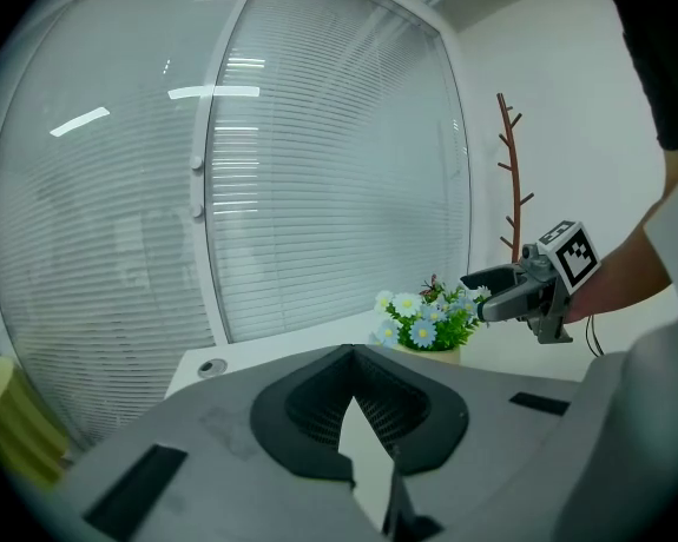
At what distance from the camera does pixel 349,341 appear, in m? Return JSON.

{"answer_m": 0.448}

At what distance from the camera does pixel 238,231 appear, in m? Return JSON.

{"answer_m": 0.365}

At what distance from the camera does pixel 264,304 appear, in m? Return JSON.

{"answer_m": 0.429}

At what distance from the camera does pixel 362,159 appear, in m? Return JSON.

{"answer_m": 0.449}

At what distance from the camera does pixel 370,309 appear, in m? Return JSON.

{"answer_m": 0.583}

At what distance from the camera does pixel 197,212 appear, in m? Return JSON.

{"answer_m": 0.311}

